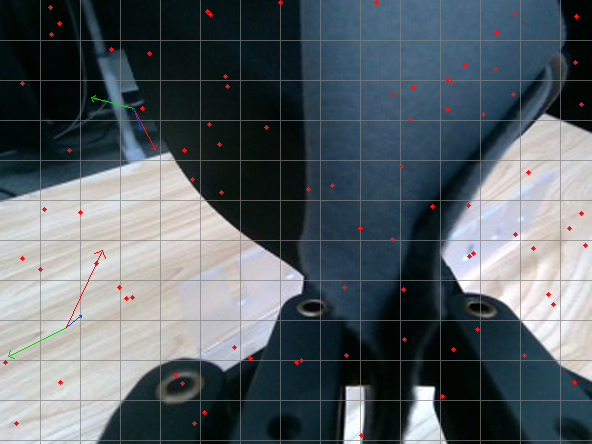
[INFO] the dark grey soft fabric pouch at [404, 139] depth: 2.6 inches
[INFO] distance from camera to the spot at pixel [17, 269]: 13.0 inches
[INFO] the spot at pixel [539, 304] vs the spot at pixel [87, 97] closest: the spot at pixel [539, 304]
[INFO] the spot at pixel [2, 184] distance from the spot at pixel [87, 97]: 17.9 inches
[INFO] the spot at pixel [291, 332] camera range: 2.8 inches
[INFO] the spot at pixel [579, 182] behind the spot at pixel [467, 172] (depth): 13.4 inches
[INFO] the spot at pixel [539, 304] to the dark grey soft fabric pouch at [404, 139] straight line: 11.5 inches
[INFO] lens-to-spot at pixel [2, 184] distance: 60.0 inches
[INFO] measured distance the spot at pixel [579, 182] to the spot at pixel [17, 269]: 21.3 inches
